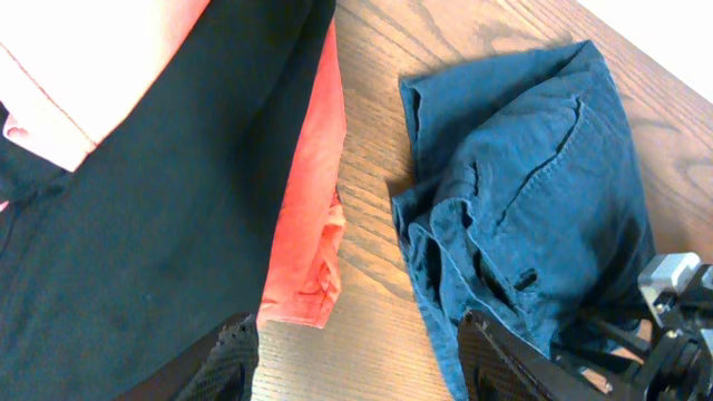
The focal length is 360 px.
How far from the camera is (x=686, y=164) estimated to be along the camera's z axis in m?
0.44

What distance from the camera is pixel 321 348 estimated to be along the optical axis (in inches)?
10.61

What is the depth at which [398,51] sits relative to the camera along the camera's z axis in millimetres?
303

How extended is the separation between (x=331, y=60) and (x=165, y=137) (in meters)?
0.13

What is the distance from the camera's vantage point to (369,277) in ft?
0.94

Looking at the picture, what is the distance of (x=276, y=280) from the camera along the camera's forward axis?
24.5cm

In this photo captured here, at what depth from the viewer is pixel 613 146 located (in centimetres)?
36.2

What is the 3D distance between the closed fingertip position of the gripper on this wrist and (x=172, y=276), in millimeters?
163

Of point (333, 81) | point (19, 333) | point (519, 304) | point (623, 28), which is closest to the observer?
point (19, 333)

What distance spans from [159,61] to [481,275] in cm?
28.2

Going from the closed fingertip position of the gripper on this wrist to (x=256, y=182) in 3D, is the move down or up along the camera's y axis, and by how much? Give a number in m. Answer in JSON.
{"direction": "up", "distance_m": 0.046}

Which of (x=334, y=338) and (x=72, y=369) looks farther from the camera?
(x=334, y=338)

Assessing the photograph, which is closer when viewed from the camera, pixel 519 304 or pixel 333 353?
pixel 333 353

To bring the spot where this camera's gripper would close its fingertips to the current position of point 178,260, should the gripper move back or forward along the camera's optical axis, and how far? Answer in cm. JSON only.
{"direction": "forward", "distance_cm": 12.0}

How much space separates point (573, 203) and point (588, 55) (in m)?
0.15

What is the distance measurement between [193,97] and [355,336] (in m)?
0.20

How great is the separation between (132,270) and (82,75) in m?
0.11

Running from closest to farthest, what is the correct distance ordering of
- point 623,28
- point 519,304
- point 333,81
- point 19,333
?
point 19,333 → point 333,81 → point 519,304 → point 623,28

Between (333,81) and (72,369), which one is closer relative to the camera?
(72,369)

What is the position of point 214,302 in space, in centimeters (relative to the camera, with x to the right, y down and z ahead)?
(-9.1, 6.4, 22.7)

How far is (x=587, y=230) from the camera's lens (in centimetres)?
35.2

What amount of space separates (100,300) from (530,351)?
225mm

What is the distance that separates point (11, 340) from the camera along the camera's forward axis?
7.57 inches

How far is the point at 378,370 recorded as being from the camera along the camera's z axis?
0.28 metres

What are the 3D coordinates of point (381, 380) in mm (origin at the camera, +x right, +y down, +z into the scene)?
(17, 142, 285)

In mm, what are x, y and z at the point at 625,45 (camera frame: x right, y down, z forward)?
(301, -177, 406)

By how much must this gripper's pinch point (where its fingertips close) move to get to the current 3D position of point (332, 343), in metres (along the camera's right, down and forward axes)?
(-0.019, 0.074, 0.177)
